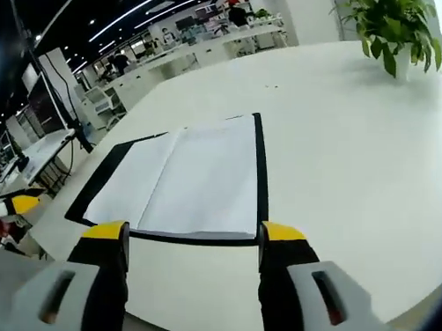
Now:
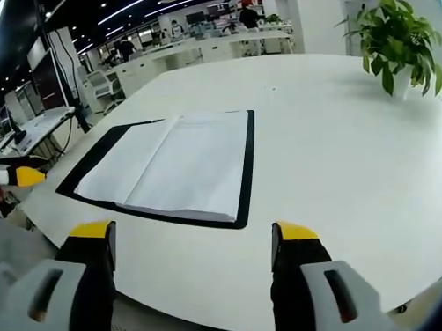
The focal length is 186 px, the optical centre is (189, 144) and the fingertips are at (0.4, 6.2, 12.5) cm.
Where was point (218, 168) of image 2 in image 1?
[231, 181]
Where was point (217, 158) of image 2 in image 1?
[228, 169]
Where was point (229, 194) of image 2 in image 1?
[246, 208]
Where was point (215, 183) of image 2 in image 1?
[230, 198]
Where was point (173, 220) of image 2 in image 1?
[188, 242]
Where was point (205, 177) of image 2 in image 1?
[219, 192]
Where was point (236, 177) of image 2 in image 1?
[251, 189]
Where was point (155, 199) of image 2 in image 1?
[168, 221]
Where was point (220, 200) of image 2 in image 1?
[237, 216]
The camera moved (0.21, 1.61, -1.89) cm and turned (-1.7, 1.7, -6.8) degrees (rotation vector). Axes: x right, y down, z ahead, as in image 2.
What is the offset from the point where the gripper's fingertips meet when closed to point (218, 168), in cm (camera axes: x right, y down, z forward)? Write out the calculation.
Match in image 1: (231, 181)
Lens distortion: too large to triangulate
Depth by eye ≈ 30.4 cm
Right of the camera = (x - centre x) × depth / focal length = (218 - 189) × 30.4 / 186 = 4.7 cm
Down from the camera = (y - centre y) × depth / focal length = (168 - 144) × 30.4 / 186 = 3.9 cm
From the fingertips = (right, down, depth) - fingertips = (4.7, 3.9, 30.4) - (0.4, 6.2, 12.5) = (4.3, -2.3, 17.9) cm
Between the fingers? no
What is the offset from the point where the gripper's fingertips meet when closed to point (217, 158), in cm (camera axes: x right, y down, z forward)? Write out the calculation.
Match in image 1: (228, 169)
Lens distortion: small
Without the rotation = (228, 169) rotated by (1.7, -1.7, 6.8) degrees = (219, 167)
Disparity in y = 167 - 158 = 9 px, too small to triangulate
Depth by eye ≈ 33.0 cm
Right of the camera ≈ 4.9 cm
Down from the camera ≈ 2.3 cm
From the fingertips = (right, down, depth) - fingertips = (4.9, 2.3, 33.0) - (0.4, 6.2, 12.5) = (4.5, -3.9, 20.5) cm
Between the fingers? no
